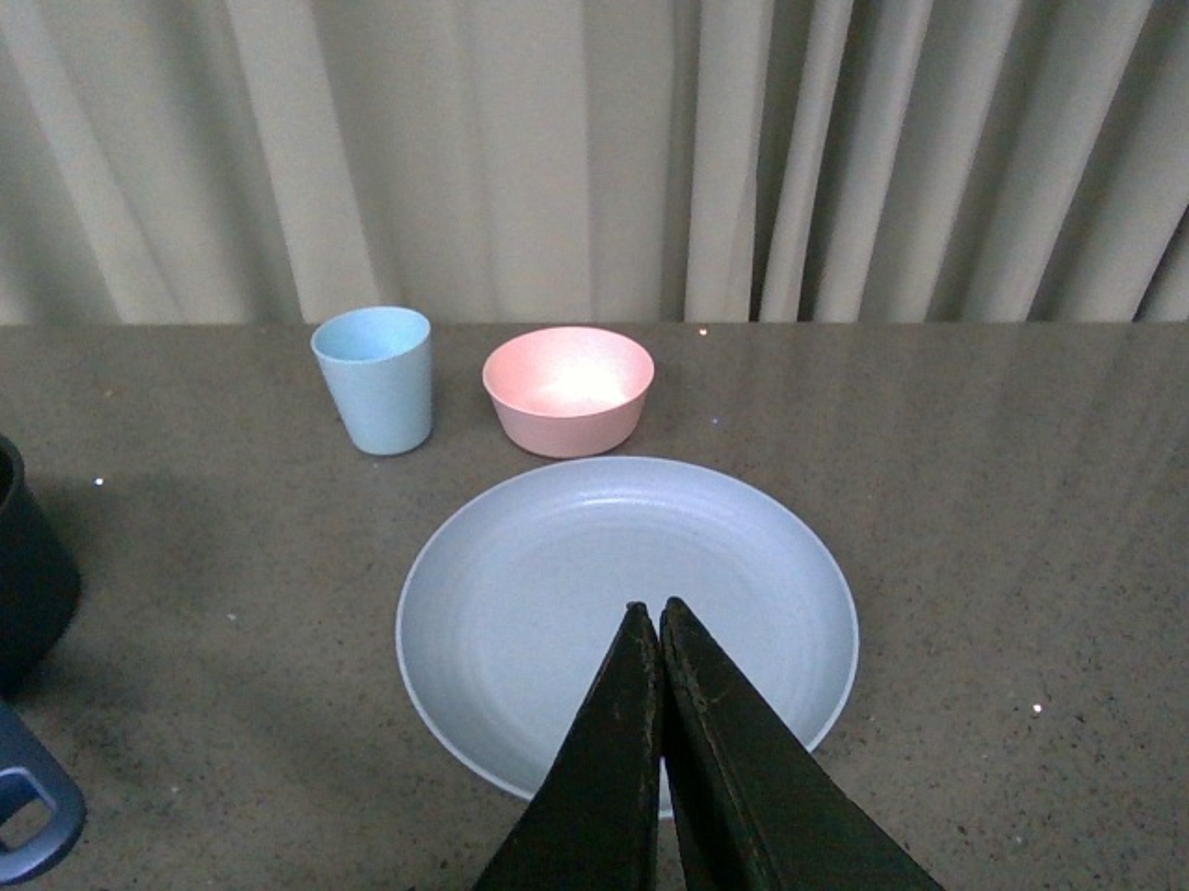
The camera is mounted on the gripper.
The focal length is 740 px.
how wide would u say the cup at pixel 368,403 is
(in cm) 6.4 cm
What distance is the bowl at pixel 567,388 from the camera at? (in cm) 56.5 cm
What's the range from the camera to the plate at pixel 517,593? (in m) 0.403 m
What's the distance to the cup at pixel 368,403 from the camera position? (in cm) 47.8 cm
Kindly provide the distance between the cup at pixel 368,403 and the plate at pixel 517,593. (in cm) 16.8 cm
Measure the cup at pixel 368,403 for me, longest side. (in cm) 10.1 cm
